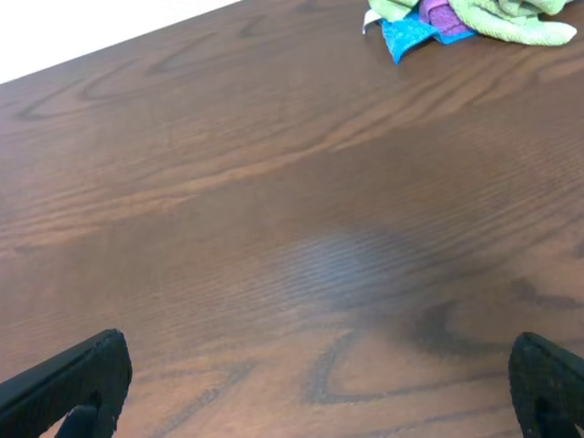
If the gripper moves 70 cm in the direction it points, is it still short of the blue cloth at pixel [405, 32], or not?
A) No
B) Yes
A
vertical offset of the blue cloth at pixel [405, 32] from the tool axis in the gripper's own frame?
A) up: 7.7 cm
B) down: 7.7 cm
A
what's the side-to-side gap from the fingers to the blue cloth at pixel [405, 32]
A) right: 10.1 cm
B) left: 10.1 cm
A
